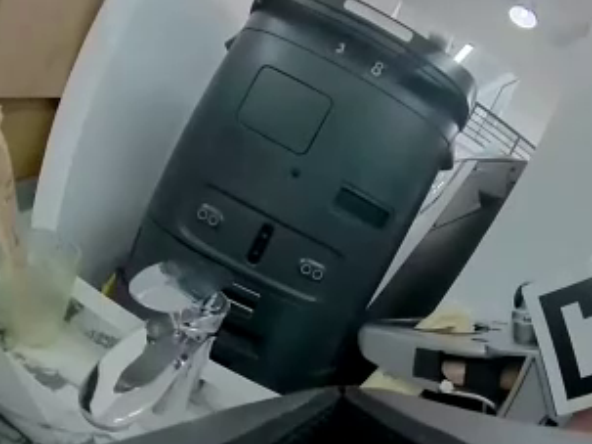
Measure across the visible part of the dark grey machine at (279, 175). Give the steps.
Physical size: about 49.8 cm
Edges: (188, 125), (399, 240)
Size in pixels = sqrt((399 - 188)^2 + (240 - 125)^2) = 240 px
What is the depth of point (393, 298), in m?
0.950
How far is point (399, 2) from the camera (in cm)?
152.8
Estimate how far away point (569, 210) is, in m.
0.322
